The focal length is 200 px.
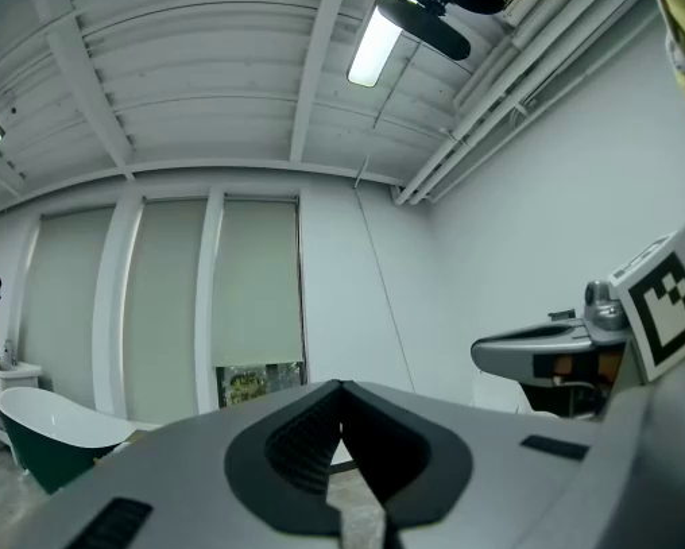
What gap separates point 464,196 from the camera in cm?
188.9

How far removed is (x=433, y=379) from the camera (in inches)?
69.04

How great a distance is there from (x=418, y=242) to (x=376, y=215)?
0.554 m

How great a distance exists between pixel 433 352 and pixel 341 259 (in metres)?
1.278

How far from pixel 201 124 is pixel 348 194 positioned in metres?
1.547

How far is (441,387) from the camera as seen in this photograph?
1756 millimetres

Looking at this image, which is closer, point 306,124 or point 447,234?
point 306,124

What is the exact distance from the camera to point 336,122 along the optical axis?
1559 mm

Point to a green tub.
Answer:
(61, 430)

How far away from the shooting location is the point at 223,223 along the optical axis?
5.616ft

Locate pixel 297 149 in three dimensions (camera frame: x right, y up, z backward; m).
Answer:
(-0.386, 1.103, -1.609)

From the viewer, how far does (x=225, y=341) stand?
1426mm

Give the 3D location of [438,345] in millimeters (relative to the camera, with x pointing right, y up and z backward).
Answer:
(976, -713, -1883)

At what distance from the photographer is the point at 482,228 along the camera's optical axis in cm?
171.9

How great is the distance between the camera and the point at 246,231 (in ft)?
5.772

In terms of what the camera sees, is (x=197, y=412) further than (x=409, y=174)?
No

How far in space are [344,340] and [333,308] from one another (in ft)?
0.934

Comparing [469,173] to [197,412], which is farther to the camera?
[469,173]
